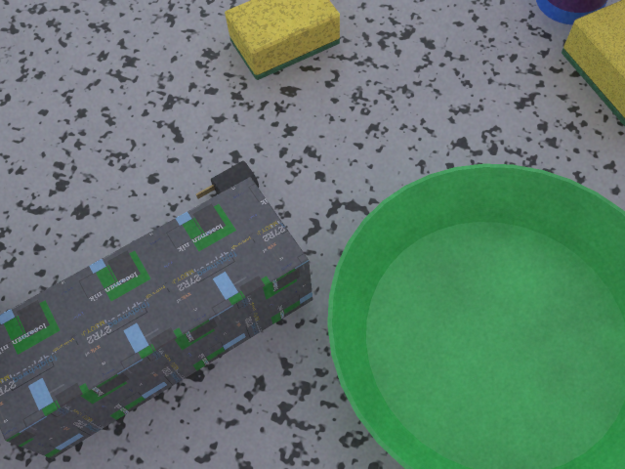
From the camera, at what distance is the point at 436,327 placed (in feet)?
1.589

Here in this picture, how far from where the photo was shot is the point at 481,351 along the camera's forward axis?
1.560 ft

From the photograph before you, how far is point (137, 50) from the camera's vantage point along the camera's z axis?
2.025ft

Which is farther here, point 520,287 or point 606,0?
point 606,0

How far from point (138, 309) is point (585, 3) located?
45.9cm

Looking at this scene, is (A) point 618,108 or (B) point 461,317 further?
(A) point 618,108

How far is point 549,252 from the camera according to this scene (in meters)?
0.507

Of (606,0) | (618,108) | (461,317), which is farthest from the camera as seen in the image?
(606,0)

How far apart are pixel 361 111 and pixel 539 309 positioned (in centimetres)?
22.0

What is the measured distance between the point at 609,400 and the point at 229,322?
26.3 cm

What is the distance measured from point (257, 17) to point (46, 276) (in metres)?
0.277

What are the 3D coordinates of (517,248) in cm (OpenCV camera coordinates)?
(15.5, 1.1, 51.0)

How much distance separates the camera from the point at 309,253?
51.9cm

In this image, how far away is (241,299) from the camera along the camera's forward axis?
42.5 cm

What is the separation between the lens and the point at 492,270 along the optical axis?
503mm

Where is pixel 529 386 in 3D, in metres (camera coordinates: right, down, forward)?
(0.150, 0.105, 0.463)

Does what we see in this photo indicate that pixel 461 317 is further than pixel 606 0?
No

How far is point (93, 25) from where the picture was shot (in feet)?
2.076

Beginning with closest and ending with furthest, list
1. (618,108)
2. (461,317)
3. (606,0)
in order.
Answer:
(461,317) → (618,108) → (606,0)

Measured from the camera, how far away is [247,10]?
58.5 cm

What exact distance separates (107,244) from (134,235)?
0.021 metres

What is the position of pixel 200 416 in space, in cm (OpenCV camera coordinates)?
(-7.7, 12.6, 46.6)

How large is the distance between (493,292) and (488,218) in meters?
0.060
